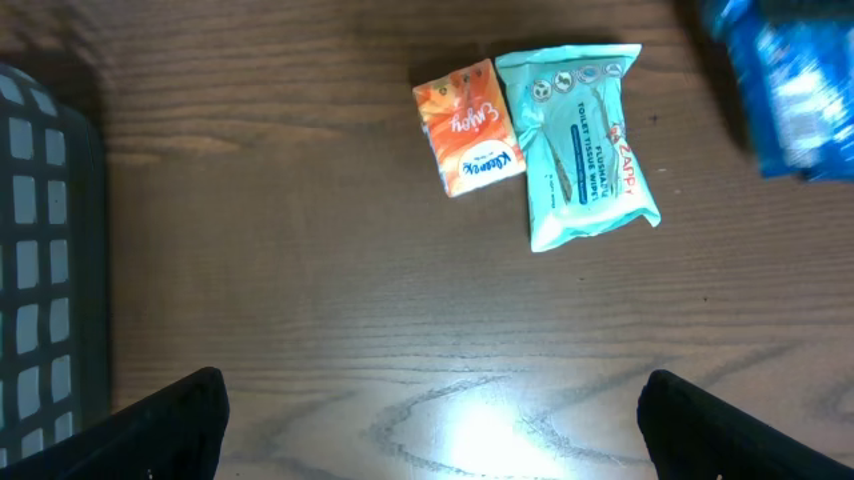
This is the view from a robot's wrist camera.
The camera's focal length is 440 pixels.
sideways alignment to the orange packet: 0.8 inches right
TCP to the teal pack at (x=589, y=191) along tool axis: 6.9 inches
hand lateral shift for the blue Oreo pack at (x=787, y=38): 7.2 inches right
wrist frame vert delta from the gripper's centerline to the orange packet: 1.3 inches up
required lateral move for the teal pack at (x=589, y=191): right
